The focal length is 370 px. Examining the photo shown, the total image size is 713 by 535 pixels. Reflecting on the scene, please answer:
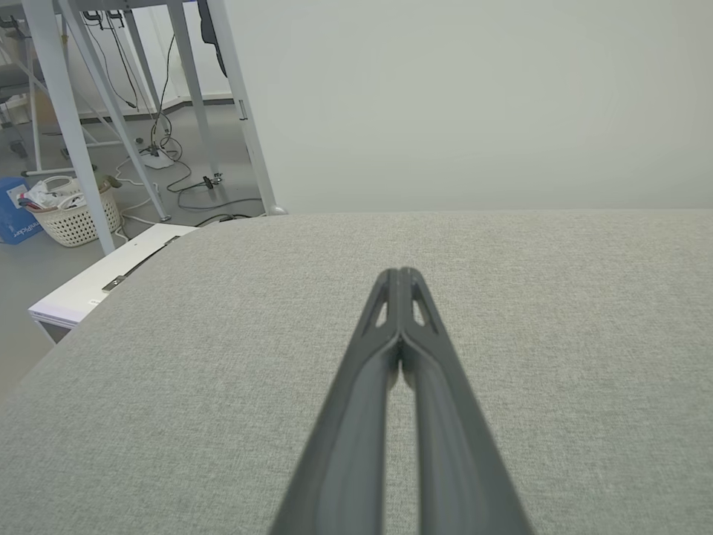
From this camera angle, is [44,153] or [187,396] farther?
[44,153]

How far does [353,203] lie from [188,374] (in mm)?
515

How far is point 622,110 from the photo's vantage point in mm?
518

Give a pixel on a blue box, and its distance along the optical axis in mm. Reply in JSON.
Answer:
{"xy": [2, 209], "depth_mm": 1316}

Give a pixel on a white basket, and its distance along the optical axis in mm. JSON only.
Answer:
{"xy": [69, 215], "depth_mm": 1225}

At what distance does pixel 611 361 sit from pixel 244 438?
0.247m

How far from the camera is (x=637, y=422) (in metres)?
0.200

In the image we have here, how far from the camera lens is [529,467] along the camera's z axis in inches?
7.62

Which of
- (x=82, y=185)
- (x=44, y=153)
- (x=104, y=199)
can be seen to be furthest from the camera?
(x=44, y=153)

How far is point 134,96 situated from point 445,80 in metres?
2.607

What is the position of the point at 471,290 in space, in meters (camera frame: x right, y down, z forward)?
(0.100, 0.019, 0.307)

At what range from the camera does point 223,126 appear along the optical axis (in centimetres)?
231.0

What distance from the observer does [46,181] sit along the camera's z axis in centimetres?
137.7

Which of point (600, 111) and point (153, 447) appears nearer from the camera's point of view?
point (153, 447)

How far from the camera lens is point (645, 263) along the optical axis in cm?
30.7

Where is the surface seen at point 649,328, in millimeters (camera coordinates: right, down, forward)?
(216, 46, 249)

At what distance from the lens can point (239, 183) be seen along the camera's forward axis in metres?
1.572

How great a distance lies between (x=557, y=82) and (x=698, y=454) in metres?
0.528

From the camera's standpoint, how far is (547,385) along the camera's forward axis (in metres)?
0.227
